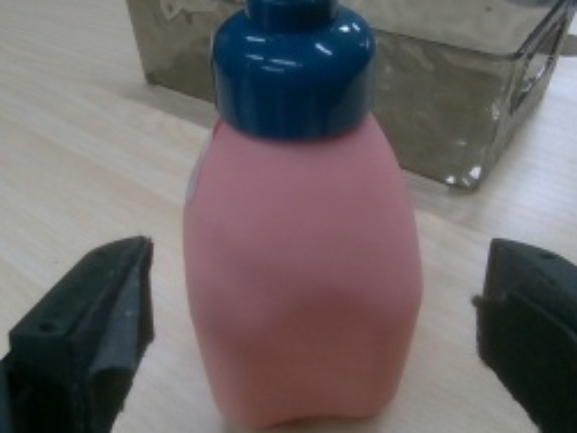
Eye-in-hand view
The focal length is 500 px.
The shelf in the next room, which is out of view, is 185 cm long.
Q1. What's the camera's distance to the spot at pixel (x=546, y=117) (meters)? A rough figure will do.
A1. about 0.33 m

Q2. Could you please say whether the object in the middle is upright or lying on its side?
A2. Upright

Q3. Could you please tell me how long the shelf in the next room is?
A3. The shelf in the next room is 185 cm long.

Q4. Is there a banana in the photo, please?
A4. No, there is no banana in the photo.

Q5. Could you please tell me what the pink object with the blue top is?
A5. A bottle

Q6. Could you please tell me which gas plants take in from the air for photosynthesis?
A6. Carbon dioxide

